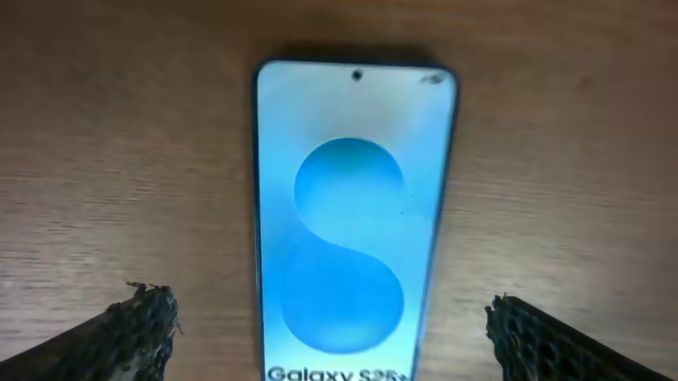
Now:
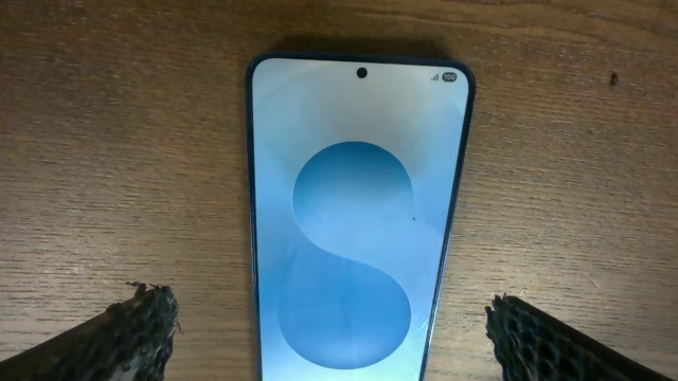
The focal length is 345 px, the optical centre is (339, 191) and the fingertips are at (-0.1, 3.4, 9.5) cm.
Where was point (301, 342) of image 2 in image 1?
[301, 327]
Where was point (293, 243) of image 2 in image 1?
[295, 233]
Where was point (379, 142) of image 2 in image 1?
[373, 138]
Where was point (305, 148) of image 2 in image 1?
[305, 144]
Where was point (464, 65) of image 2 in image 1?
[450, 67]
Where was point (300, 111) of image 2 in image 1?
[300, 110]
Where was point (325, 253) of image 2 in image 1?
[324, 242]
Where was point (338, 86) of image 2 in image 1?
[335, 87]
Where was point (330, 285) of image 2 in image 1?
[328, 273]
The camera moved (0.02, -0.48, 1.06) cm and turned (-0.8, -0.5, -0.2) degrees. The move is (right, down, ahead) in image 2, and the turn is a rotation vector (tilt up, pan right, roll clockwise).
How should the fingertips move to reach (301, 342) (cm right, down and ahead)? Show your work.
Same point in image 1: (301, 327)
Lens distortion: small
Without the rotation = (301, 327) rotated by (0.8, 0.5, 0.2) degrees = (304, 321)
Shift in y = 321 - 342 = -21 px
Pixels from centre = 321 - 191 = 130 px
Depth = (focal length · move down - pixels from centre · move ahead) / shift = (345 · (-0.48) - 130 · 1.06) / (-21) = (-165.6 - 137.8) / (-21) = -303.4 / (-21) = 14.4 cm
Right of the camera = (x - centre x) · depth / focal length = (301 - 339) · 14.4 / 345 = -1.6 cm
Down from the camera = (y - centre y) · depth / focal length = (342 - 191) · 14.4 / 345 = 6.3 cm
Offset = (right, down, depth) - fingertips = (-1.6, 6.3, 14.4) - (-0.1, 3.4, 9.5) = (-1.5, 2.9, 4.9) cm
Between the fingers? no
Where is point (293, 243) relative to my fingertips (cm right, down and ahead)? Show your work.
Same point in image 1: (295, 233)
Lens distortion: small
Without the rotation = (295, 233) rotated by (0.8, 0.5, 0.2) degrees = (298, 228)
Shift in y = 228 - 243 = -15 px
Pixels from centre = 228 - 191 = 37 px
Depth = (focal length · move down - pixels from centre · move ahead) / shift = (345 · (-0.48) - 37 · 1.06) / (-15) = (-165.6 - 39.22) / (-15) = -204.82 / (-15) = 13.7 cm
Right of the camera = (x - centre x) · depth / focal length = (293 - 339) · 13.7 / 345 = -1.8 cm
Down from the camera = (y - centre y) · depth / focal length = (243 - 191) · 13.7 / 345 = 2.1 cm
Offset = (right, down, depth) - fingertips = (-1.8, 2.1, 13.7) - (-0.1, 3.4, 9.5) = (-1.7, -1.3, 4.2) cm
Between the fingers? no
